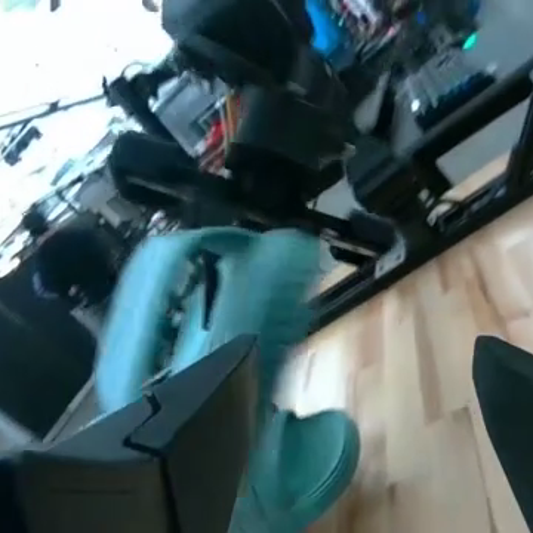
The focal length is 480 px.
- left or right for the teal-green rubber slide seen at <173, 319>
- left
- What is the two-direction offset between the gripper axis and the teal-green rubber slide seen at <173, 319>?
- 7.6 centimetres to the left, 3.5 centimetres down
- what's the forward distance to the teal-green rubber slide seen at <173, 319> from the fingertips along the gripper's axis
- approx. 9.3 centimetres
